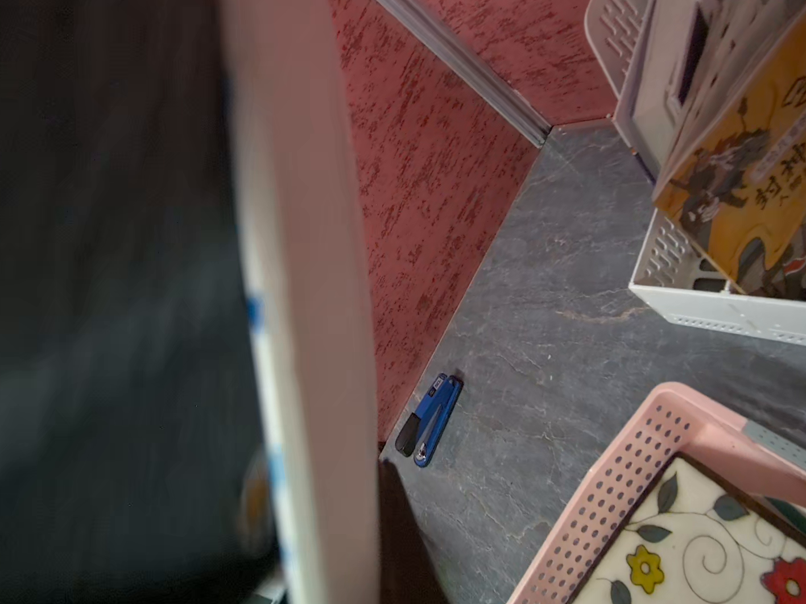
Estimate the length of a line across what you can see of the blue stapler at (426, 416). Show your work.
Real size ≈ 14.5 cm
Edges: (410, 455), (445, 375)
Size in pixels = sqrt((445 - 410)^2 + (455 - 375)^2) = 87 px
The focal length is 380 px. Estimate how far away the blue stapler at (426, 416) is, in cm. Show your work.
Depth = focal length * real size / size in pixels = 380 * 14.5 / 87 = 63.3 cm
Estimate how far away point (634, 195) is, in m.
0.552
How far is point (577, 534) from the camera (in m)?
0.387
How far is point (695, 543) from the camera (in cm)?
33.0
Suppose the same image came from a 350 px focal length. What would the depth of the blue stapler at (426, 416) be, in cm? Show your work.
Depth = focal length * real size / size in pixels = 350 * 14.5 / 87 = 58.3 cm
